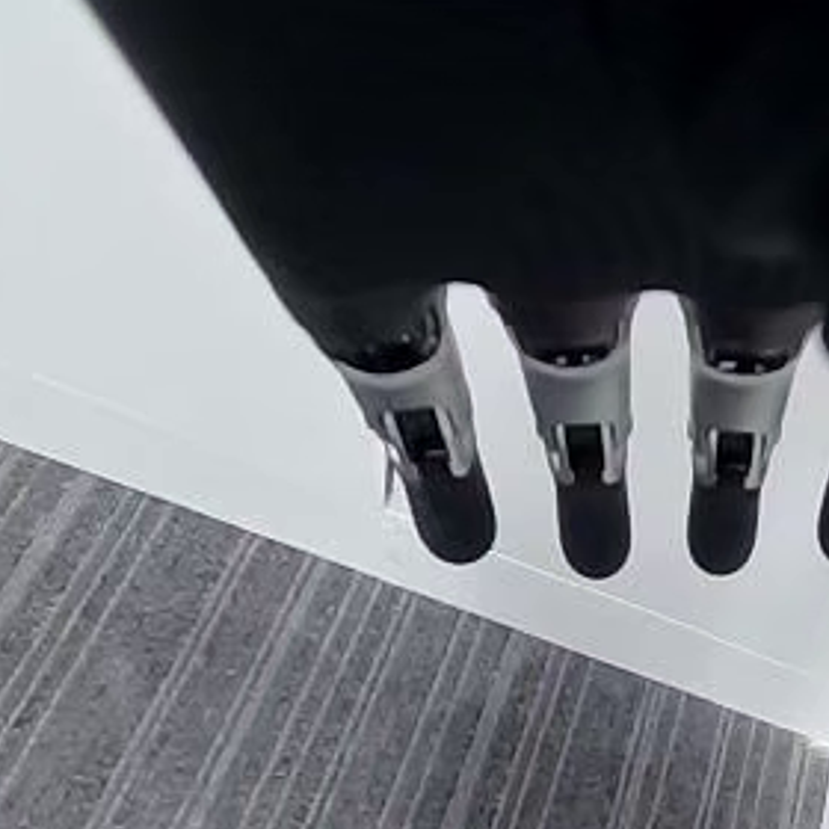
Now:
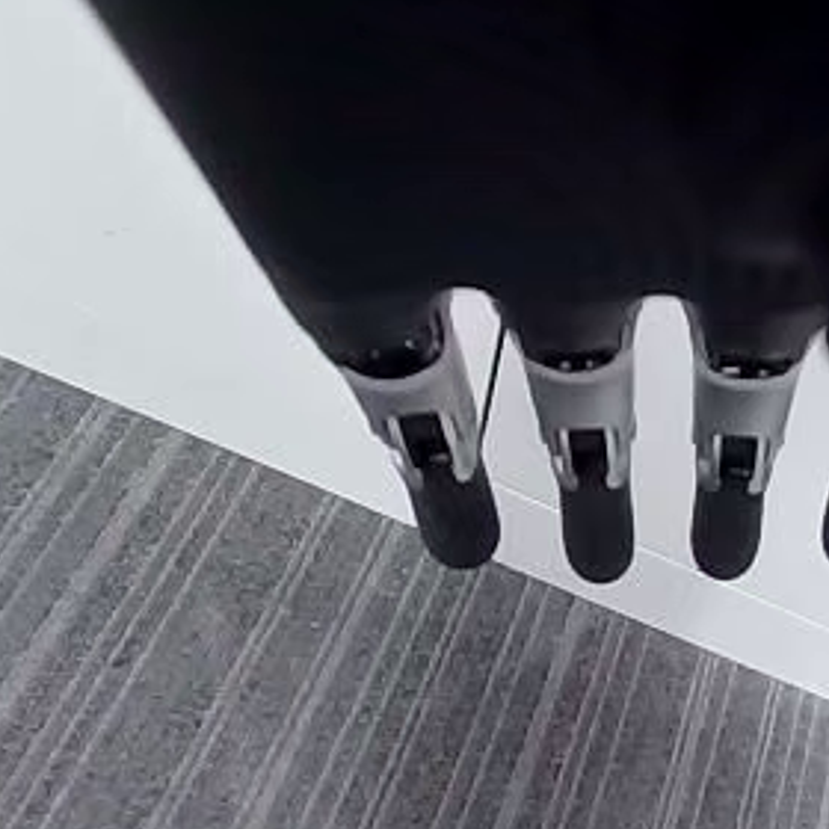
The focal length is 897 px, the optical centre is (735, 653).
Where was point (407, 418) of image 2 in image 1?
on the gripper
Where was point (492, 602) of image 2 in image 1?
[423, 640]
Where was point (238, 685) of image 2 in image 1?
[147, 740]
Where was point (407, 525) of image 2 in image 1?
[333, 560]
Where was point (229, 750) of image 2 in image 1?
[137, 810]
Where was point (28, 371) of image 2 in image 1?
out of view
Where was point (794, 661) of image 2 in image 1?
[743, 691]
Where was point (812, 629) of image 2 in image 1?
[756, 658]
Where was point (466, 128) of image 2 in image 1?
on the gripper
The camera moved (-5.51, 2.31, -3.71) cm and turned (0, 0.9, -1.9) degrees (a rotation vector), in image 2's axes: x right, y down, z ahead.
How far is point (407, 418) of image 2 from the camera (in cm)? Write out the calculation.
Same point in image 1: it moves with the camera, so can't triangulate
Depth by eye: about 12.1 cm
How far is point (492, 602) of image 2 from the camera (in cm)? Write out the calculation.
Same point in image 1: (423, 640)
Lens distortion: small
With the camera's turn undone = (423, 640) rotated by (0, -0.9, 1.9) degrees = (408, 629)
Disparity in x = 408 - 492 = -84 px
Pixels from centre = 408 - 735 = -327 px
Depth = (focal length * move right - pixels from centre * move ahead) / disparity = (897 * (-5.51) - (-327) * (-3.71)) / (-84) = (-4942.47 - 1213.17) / (-84) = -6155.64 / (-84) = 73.3 cm
